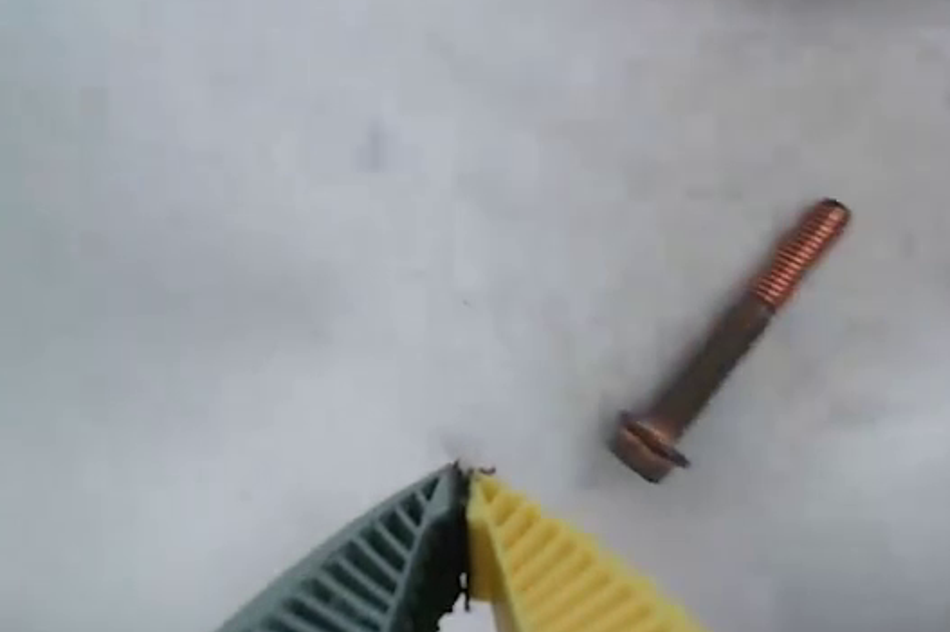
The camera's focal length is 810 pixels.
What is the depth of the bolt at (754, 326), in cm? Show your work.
True span ≈ 7.7 cm
Endpoints: (628, 467), (848, 222)
Apparent span = √((848 - 628)² + (467 - 222)²) = 329 px
Distance from the camera = focal length · true span / apparent span = 810 · 7.7 / 329 = 19.0 cm
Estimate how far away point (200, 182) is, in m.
0.19
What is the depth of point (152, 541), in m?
0.20
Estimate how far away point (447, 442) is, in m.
0.20
